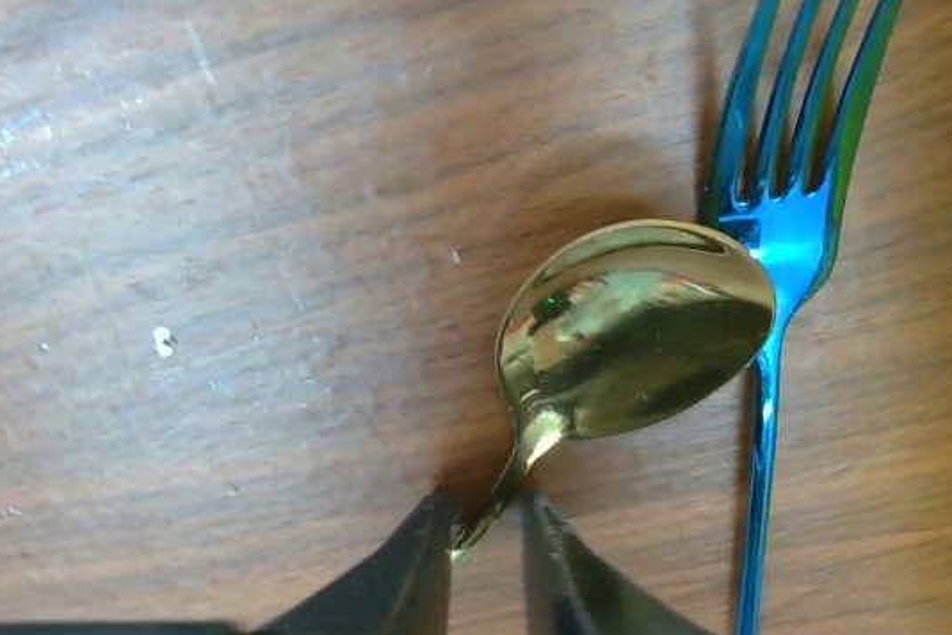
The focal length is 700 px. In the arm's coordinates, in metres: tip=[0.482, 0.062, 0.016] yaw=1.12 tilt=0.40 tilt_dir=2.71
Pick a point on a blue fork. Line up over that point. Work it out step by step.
Blue fork: pixel (792, 253)
Spot straight below the gripper: (484, 507)
Error right in the image ≈ 0.053 m
Error up in the image ≈ 0.056 m
Image right, in the arm's axes = (cos(yaw), sin(yaw)) = (cos(1.12), sin(1.12)) = (0.436, 0.900)
Image up, in the arm's axes = (-sin(yaw), cos(yaw)) = (-0.900, 0.436)
Move = error right · image right + error up · image up = 0.053 · (0.436, 0.900) + 0.056 · (-0.900, 0.436) = (-0.027, 0.072) m
New position = tip + move = (0.482, 0.062) + (-0.027, 0.072) = (0.455, 0.134) m
Distance to move = √((-0.027)² + 0.072²) = 0.077 m
Lined up before the move (within 0.02 m)? 0.077 ≥ 0.02, so no
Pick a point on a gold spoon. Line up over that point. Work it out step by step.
Gold spoon: pixel (637, 324)
Spot straight below the gripper: (484, 507)
Error right in the image ≈ 0.026 m
Error up in the image ≈ 0.047 m
Image right, in the arm's axes = (cos(yaw), sin(yaw)) = (cos(1.12), sin(1.12)) = (0.436, 0.900)
Image up, in the arm's axes = (-sin(yaw), cos(yaw)) = (-0.900, 0.436)
Move = error right · image right + error up · image up = 0.026 · (0.436, 0.900) + 0.047 · (-0.900, 0.436) = (-0.031, 0.044) m
New position = tip + move = (0.482, 0.062) + (-0.031, 0.044) = (0.451, 0.106) m
Distance to move = √((-0.031)² + 0.044²) = 0.054 m
Lined up before the move (within 0.02 m)? 0.054 ≥ 0.02, so no
